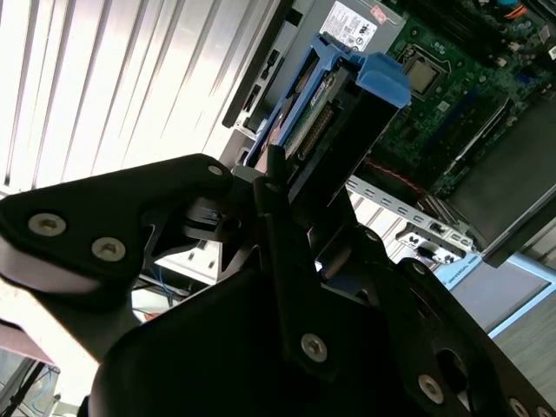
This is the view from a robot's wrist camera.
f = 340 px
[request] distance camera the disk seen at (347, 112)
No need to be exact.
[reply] ~123 mm
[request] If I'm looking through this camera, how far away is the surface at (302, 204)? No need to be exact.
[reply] ~139 mm
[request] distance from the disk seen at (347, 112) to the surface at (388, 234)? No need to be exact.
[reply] ~505 mm
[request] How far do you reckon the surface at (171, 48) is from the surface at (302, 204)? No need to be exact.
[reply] ~399 mm
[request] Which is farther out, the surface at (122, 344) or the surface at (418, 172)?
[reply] the surface at (418, 172)
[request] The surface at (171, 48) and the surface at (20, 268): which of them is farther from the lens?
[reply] the surface at (171, 48)
